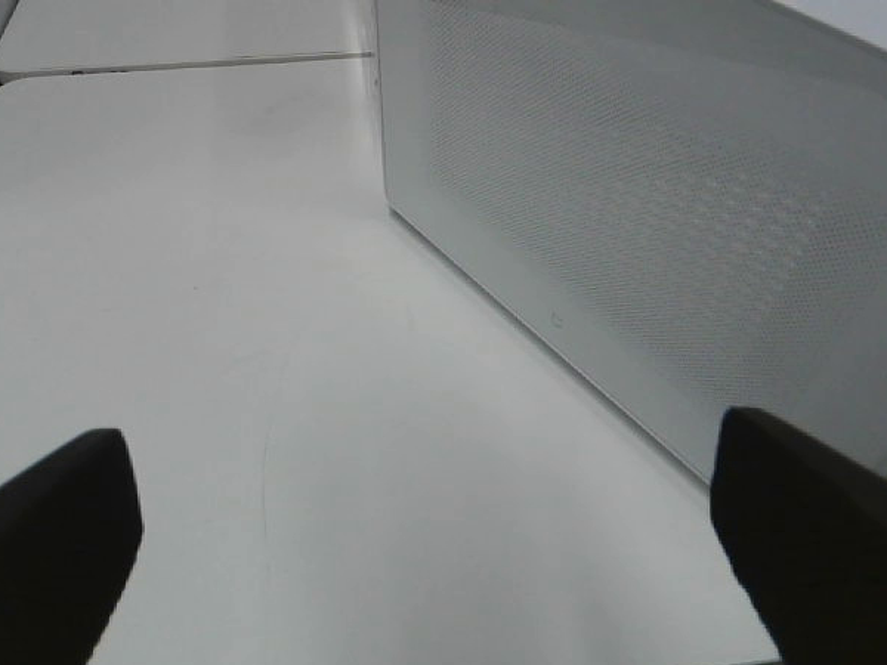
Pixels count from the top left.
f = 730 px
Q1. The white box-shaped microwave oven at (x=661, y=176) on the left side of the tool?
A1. No

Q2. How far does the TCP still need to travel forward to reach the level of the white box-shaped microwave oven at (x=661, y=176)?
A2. I'd say 212 mm.

